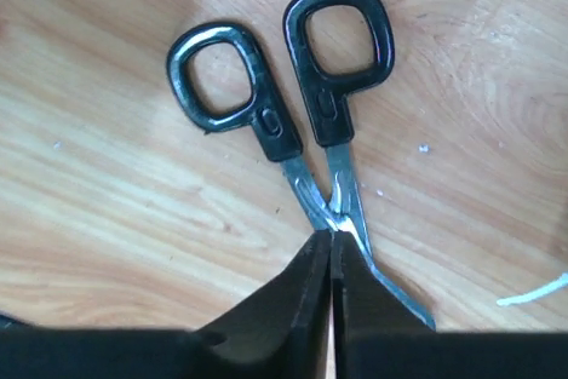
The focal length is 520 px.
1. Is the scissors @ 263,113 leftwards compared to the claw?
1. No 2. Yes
2.
